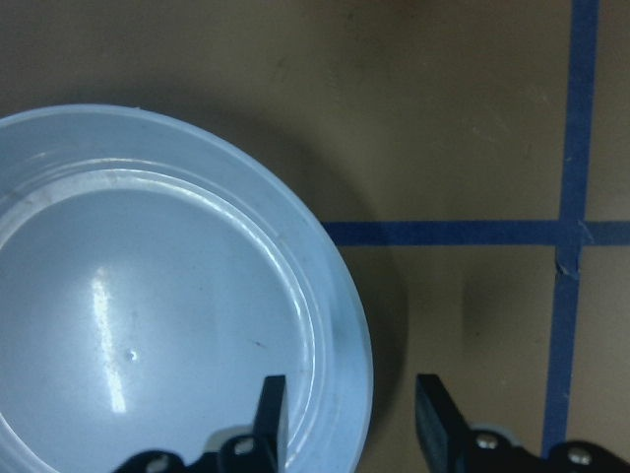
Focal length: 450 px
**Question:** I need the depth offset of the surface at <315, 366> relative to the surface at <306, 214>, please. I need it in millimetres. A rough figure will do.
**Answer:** 28 millimeters

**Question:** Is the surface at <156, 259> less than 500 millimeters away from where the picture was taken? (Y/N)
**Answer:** Y

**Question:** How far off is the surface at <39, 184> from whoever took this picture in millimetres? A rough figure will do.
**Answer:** 178 millimeters

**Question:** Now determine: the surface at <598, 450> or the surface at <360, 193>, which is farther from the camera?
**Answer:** the surface at <360, 193>

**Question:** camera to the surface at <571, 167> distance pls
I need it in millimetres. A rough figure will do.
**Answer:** 177 millimeters

